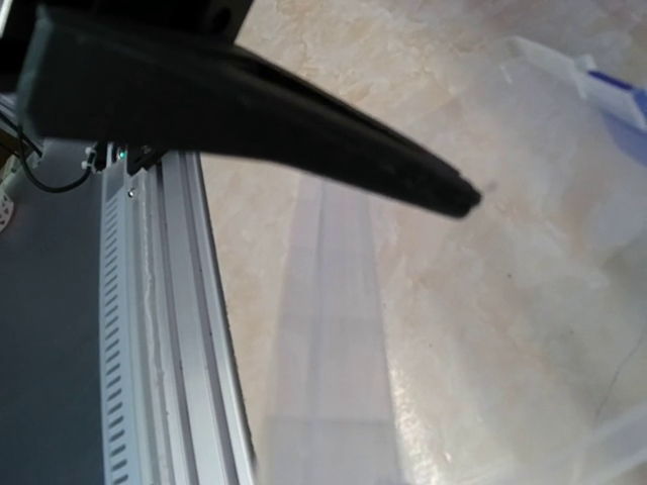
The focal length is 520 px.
<question>Do you think the surface at (309, 19) or the surface at (632, 53) is closer to the camera?</question>
<answer>It looks like the surface at (632, 53) is nearer.</answer>
<question>Depth-wise, the surface at (619, 168) or the surface at (535, 456): which comes first?</question>
<answer>The surface at (535, 456).</answer>
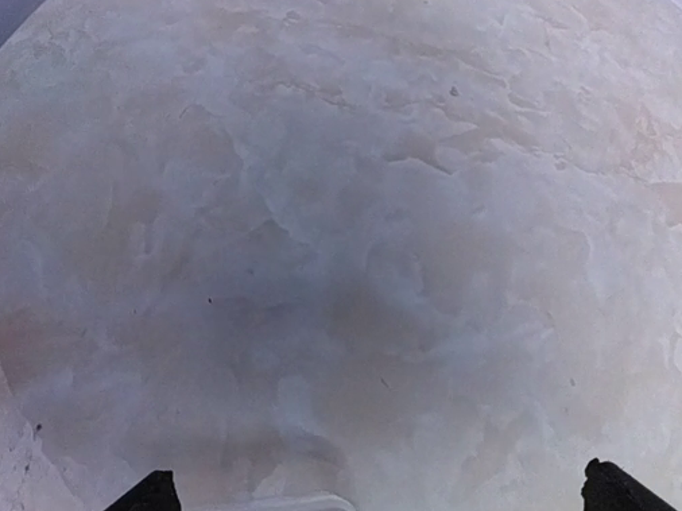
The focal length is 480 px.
<question>Do you think the surface at (6, 117) or the surface at (228, 6) is closer to the camera?</question>
<answer>It looks like the surface at (6, 117) is nearer.</answer>
<question>Depth-wise, the surface at (90, 31) or the surface at (90, 331): which comes first?</question>
<answer>The surface at (90, 331).</answer>
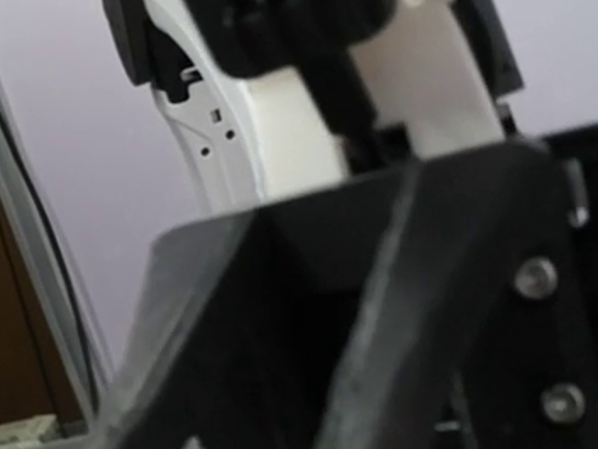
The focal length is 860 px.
<question>Do you think the surface at (2, 192) or the surface at (595, 410) is closer to the camera?</question>
<answer>It looks like the surface at (595, 410) is nearer.</answer>
<question>Depth-wise, the surface at (349, 263) or the surface at (463, 204): which comes first?</question>
<answer>The surface at (463, 204).</answer>
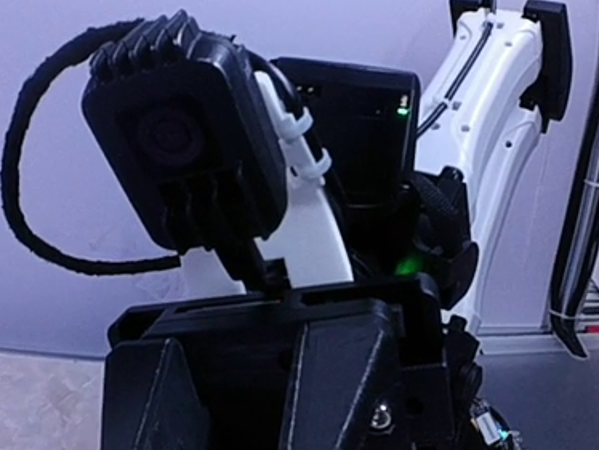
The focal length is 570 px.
<question>Do you think the surface at (218, 345) or the surface at (88, 381) is closer to the camera?</question>
<answer>It looks like the surface at (218, 345) is nearer.</answer>
<question>Depth-wise, the surface at (506, 77) or the surface at (598, 292): which comes first?</question>
<answer>The surface at (506, 77).</answer>
